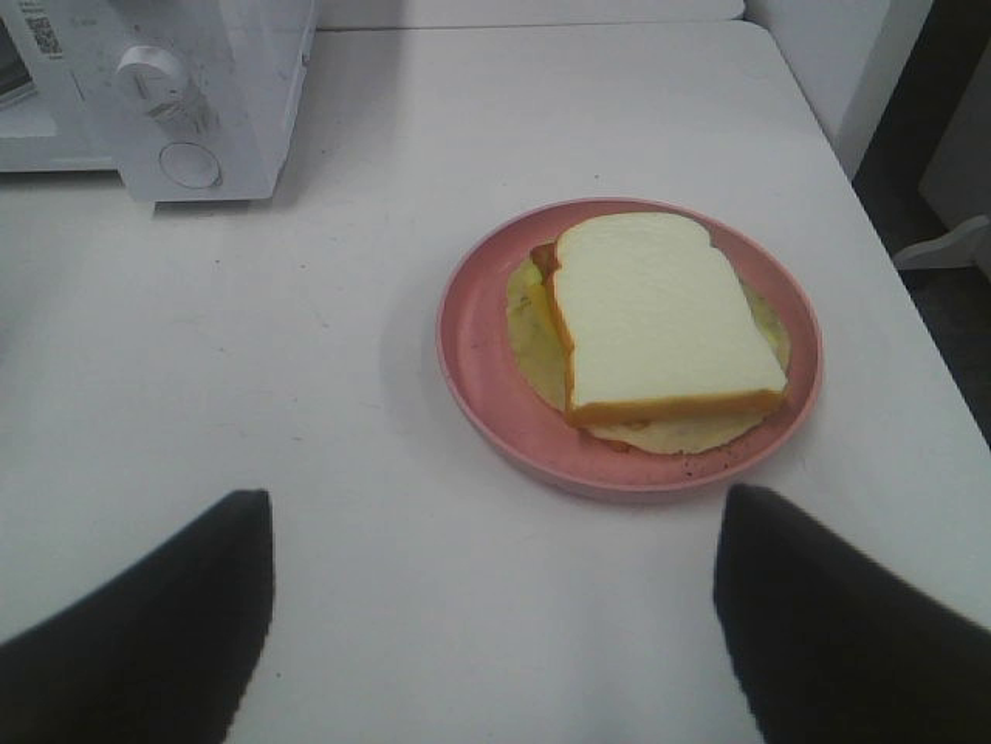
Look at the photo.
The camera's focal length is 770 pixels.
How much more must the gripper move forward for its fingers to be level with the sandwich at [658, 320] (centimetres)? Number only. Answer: 28
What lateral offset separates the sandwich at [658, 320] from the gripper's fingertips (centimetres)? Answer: 9 right
